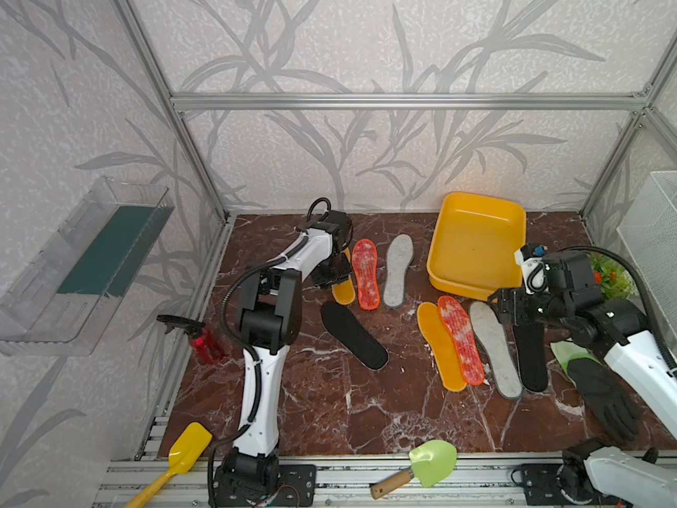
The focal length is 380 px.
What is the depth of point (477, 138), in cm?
107.2
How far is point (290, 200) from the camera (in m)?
1.244
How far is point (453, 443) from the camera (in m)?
0.801
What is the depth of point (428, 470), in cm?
76.5
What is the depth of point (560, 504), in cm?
72.6
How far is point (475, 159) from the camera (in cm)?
112.5
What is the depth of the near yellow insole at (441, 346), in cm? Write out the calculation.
Edge pixels: (422, 302), (460, 391)
Actual size ≈ 23.8 cm
Size in pixels = sqrt((460 - 422)^2 + (391 - 302)^2) = 97 px
Depth = focal length * actual size / size in pixels = 380 * 23.8 / 97 = 93.2 cm
